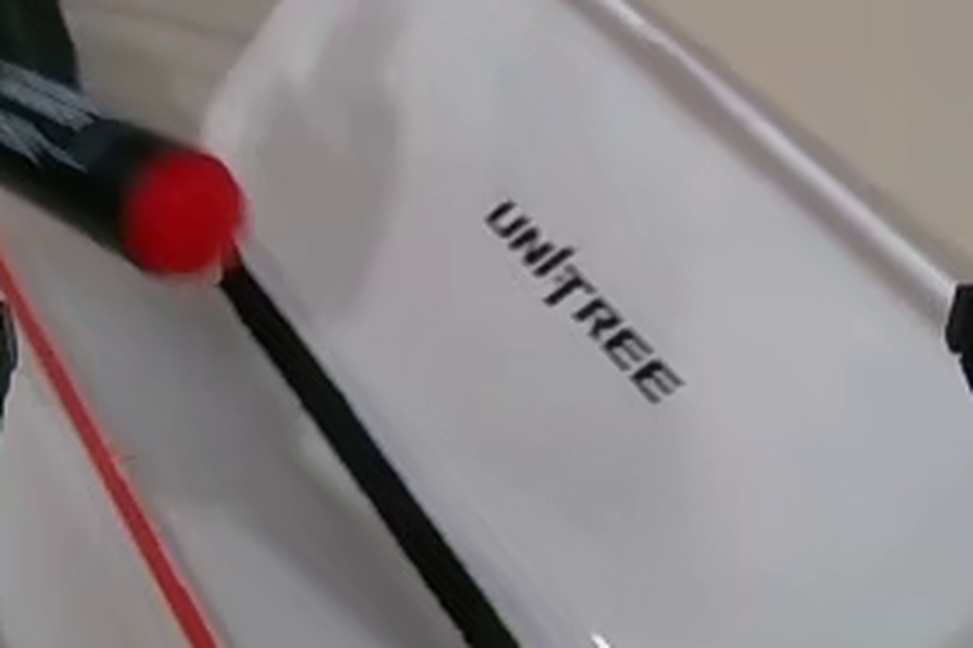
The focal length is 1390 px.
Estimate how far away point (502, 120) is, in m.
0.268
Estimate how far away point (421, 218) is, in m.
0.274
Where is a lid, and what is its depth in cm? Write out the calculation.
Pixel: (649, 362)
Opposite edges: (441, 526), (810, 157)
Span in pixels = sqrt((810 - 441)^2 + (526 - 157)^2) = 522 px
True span: about 9.5 cm
Distance = focal length * true span / span in pixels = 1390 * 9.5 / 522 = 25.3 cm
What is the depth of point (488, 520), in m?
0.255
